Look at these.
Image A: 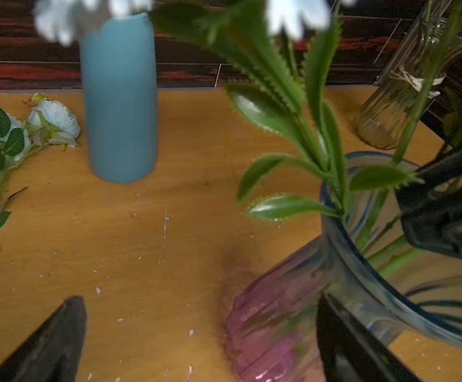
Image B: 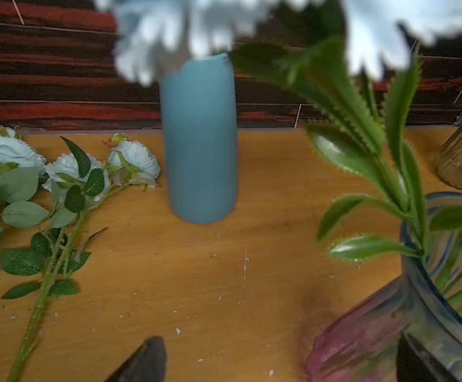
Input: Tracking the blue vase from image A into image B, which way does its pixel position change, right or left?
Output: Right
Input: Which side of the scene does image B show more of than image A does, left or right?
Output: Left
